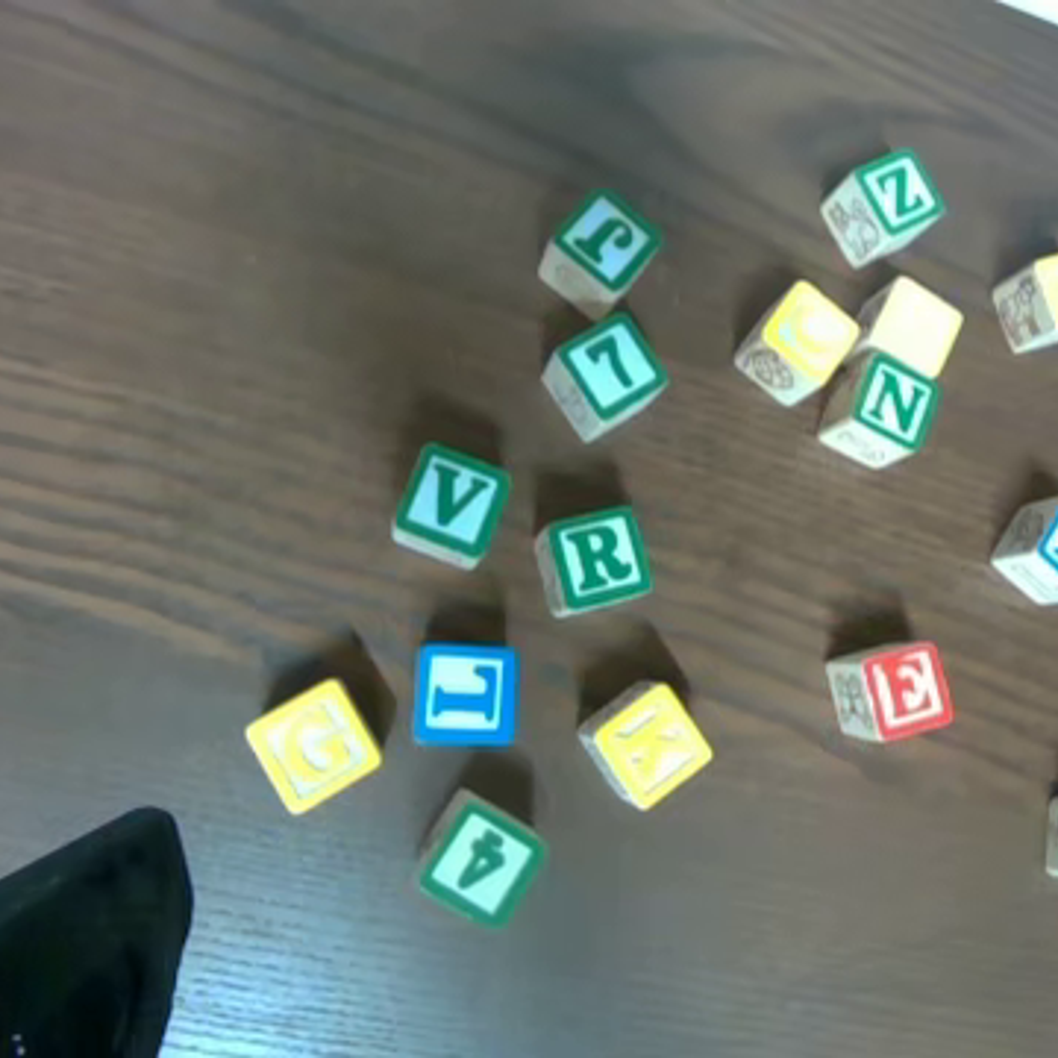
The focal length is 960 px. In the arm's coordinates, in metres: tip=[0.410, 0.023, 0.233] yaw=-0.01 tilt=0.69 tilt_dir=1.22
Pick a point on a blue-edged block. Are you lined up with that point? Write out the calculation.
Blue-edged block: pixel (465, 674)
Spot straight below the gripper: (444, 753)
Error right in the image ≈ 0.004 m
Error up in the image ≈ 0.026 m
Image right, in the arm's axes = (cos(yaw), sin(yaw)) = (cos(-0.01), sin(-0.01)) = (1.000, -0.010)
Image up, in the arm's axes = (-sin(yaw), cos(yaw)) = (0.010, 1.000)
Move = error right × image right + error up × image up = 0.004 × (1.000, -0.010) + 0.026 × (0.010, 1.000) = (0.004, 0.026) m
Target = tip + move = (0.410, 0.023) + (0.004, 0.026) = (0.414, 0.049) m
Length of the move = √(0.004² + 0.026²) = 0.026 m
Lined up (within 0.02 m)? 0.026 ≥ 0.02, so no
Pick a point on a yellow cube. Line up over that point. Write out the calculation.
Yellow cube: pixel (642, 739)
Spot straight below the gripper: (444, 753)
Error right in the image ≈ 0.060 m
Error up in the image ≈ 0.007 m
Image right, in the arm's axes = (cos(yaw), sin(yaw)) = (cos(-0.01), sin(-0.01)) = (1.000, -0.010)
Image up, in the arm's axes = (-sin(yaw), cos(yaw)) = (0.010, 1.000)
Move = error right × image right + error up × image up = 0.060 × (1.000, -0.010) + 0.007 × (0.010, 1.000) = (0.060, 0.006) m
Target = tip + move = (0.410, 0.023) + (0.060, 0.006) = (0.470, 0.029) m
Length of the move = √(0.060² + 0.006²) = 0.060 m
Already lined up (within 0.02 m)? 0.060 ≥ 0.02, so no
